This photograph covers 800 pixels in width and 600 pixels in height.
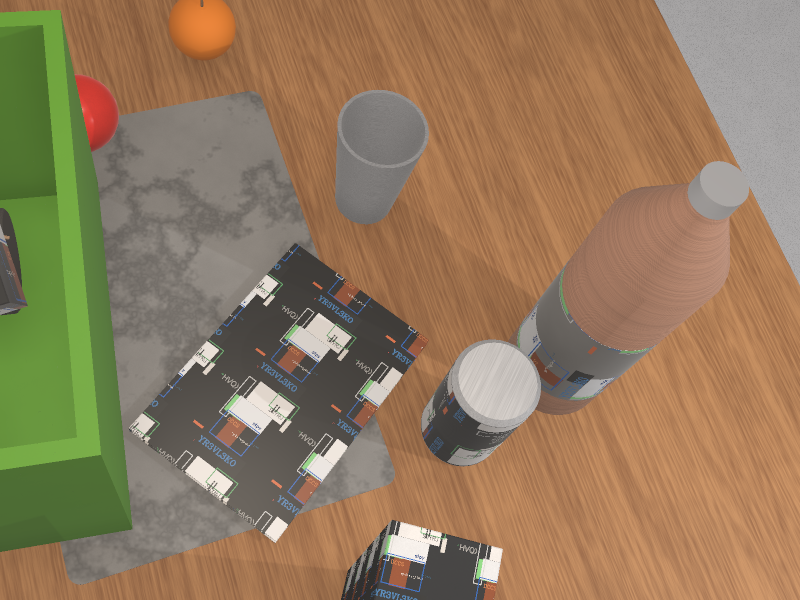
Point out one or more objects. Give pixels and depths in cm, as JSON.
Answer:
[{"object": "can", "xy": [480, 402], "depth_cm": 67.2}, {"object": "book", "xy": [280, 390], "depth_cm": 76.7}]

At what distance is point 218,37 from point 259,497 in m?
0.41

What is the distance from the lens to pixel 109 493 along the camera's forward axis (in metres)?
0.60

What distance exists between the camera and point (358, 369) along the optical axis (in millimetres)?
785

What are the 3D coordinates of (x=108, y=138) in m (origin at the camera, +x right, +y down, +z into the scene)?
(-0.247, -0.137, 0.810)

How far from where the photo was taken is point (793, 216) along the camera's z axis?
1.90 meters

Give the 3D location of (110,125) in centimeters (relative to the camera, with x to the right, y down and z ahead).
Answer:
(-24.3, -14.6, 80.3)

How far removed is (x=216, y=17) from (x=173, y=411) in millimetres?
354

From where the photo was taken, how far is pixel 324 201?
85.4 cm

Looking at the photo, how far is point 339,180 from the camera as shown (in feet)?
2.65

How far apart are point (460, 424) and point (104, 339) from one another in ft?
0.84

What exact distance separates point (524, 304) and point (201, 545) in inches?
13.45

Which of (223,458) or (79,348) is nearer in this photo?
(79,348)

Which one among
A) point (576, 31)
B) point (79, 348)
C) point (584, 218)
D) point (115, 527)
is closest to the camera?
point (79, 348)

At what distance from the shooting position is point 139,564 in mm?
705

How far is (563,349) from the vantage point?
70.7 cm

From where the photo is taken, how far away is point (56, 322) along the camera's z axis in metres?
0.76

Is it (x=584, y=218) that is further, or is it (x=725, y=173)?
(x=584, y=218)
